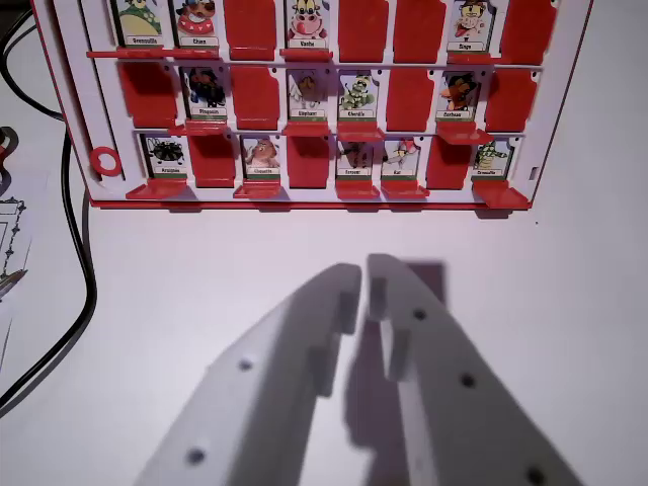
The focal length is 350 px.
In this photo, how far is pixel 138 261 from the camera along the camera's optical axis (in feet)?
0.796

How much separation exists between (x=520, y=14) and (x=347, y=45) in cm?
10.0

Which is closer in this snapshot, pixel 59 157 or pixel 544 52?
pixel 544 52

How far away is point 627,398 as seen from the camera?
211 mm

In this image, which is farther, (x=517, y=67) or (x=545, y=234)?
(x=545, y=234)

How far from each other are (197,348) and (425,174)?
190 millimetres

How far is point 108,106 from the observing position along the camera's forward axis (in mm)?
215

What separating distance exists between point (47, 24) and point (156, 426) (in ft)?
0.772

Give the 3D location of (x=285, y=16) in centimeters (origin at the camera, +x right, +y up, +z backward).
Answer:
(-2.3, 12.1, -19.9)

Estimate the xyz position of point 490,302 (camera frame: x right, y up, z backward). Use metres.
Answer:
(0.110, -0.048, -0.235)

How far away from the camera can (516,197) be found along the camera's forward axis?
0.798 ft

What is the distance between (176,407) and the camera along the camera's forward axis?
0.206 metres

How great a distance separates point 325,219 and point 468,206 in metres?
0.106

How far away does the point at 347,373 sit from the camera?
8.36 inches

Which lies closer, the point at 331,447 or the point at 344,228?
the point at 331,447

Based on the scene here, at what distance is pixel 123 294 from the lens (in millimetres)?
234

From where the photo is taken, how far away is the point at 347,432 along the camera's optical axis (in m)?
0.199

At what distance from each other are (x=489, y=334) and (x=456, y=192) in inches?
3.88

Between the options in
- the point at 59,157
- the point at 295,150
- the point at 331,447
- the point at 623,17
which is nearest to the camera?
the point at 331,447

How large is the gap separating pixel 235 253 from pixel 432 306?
0.189 metres

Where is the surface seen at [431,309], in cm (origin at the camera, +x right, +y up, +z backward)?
(2.3, -1.7, -7.7)

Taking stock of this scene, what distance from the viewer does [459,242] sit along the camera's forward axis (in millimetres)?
253

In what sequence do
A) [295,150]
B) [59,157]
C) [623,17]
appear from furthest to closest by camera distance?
[623,17] → [59,157] → [295,150]
